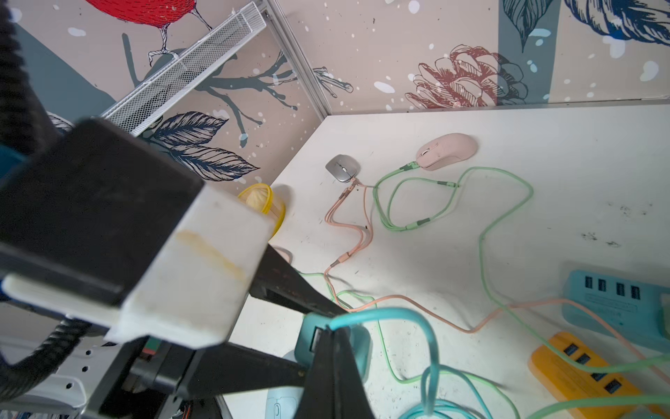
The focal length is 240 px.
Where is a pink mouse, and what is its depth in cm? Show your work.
Location: (450, 149)
Edge pixels: (441, 136), (450, 163)
Apparent size = sqrt((450 - 441)**2 + (163 - 136)**2) = 28 px
Real size ~ 5.2 cm
Depth = focal length * real size / apparent size = 240 * 5.2 / 28 = 44.6 cm
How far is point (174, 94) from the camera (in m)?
0.530
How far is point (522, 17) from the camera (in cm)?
40.5
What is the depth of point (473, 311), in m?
0.307
